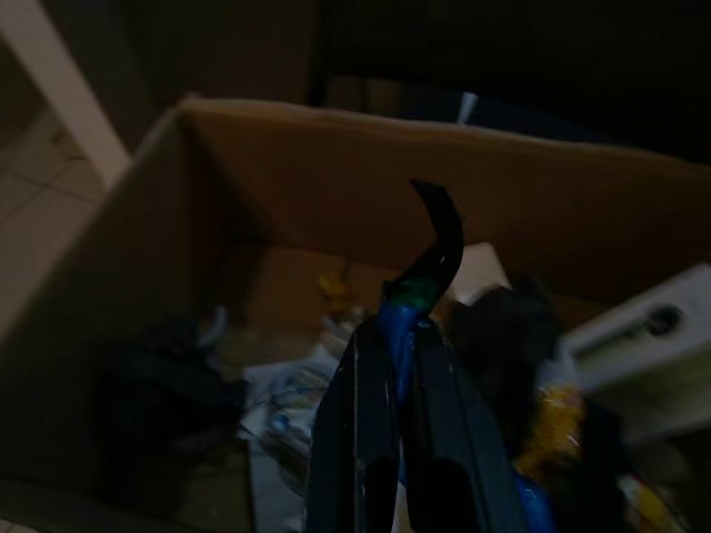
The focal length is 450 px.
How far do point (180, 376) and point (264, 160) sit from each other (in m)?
0.203

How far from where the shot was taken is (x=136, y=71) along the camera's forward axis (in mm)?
885

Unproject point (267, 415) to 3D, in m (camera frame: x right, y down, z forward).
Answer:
(-0.078, 0.134, 0.395)

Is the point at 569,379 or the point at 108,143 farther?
the point at 108,143

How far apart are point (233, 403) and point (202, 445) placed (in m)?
0.065

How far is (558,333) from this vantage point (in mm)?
297

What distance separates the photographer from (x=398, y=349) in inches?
3.43

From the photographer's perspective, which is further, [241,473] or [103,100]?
[103,100]

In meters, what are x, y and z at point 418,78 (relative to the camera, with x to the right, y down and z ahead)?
(0.056, -0.168, 0.414)

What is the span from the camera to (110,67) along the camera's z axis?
839 mm

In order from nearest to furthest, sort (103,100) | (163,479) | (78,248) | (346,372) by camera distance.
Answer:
1. (346,372)
2. (78,248)
3. (163,479)
4. (103,100)

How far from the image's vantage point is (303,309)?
0.478m

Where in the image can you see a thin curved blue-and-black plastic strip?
(428, 261)

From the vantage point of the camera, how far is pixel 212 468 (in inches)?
15.47

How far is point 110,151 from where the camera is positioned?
37.73 inches

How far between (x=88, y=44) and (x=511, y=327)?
0.870 m

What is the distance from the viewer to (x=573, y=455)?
0.949 feet

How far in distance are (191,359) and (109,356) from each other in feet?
0.193
